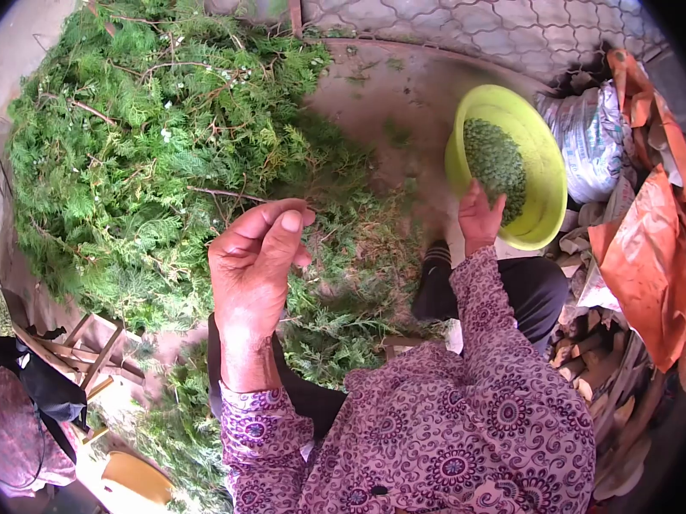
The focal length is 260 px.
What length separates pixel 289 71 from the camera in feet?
1.929

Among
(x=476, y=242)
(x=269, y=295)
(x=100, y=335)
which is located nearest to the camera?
(x=269, y=295)

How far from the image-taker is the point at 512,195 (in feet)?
2.355

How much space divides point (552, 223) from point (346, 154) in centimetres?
65.5

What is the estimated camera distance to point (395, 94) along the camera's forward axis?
67.8 cm

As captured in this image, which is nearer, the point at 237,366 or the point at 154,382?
the point at 237,366

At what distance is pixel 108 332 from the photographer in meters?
0.600

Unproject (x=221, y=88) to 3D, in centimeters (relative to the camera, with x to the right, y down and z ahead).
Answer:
(-28.4, -40.7, 48.8)

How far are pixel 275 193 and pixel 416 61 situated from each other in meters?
0.649

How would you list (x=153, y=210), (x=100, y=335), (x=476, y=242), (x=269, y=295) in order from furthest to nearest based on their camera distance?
(x=100, y=335) > (x=153, y=210) > (x=476, y=242) > (x=269, y=295)

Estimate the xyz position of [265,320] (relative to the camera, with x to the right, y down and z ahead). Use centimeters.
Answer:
(-5.4, 4.5, 17.5)

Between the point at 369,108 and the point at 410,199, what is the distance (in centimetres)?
28.8

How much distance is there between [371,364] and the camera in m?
0.675

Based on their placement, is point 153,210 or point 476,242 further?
point 153,210

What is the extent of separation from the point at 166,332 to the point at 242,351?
0.673m

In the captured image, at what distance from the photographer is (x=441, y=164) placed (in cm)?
71.0

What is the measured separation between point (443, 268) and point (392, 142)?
375 mm

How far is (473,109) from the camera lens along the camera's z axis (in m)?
0.633

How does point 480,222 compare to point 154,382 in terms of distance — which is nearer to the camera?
point 480,222

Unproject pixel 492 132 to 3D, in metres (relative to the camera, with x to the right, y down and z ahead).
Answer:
(0.488, -0.399, 0.682)

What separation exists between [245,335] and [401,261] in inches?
23.23

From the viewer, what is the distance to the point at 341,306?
69.4 cm

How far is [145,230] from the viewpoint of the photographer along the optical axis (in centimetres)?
46.3
